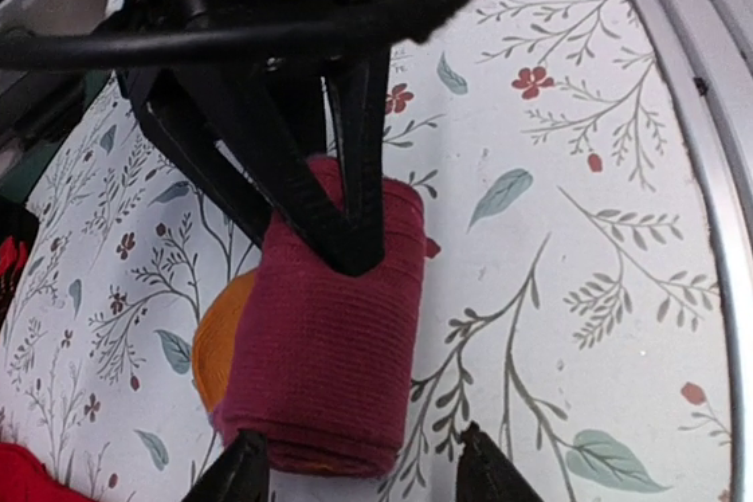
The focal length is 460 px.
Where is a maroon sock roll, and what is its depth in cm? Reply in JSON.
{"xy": [320, 373], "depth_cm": 10.8}
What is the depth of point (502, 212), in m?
0.157
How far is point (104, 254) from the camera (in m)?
0.243
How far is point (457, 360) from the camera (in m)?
0.139
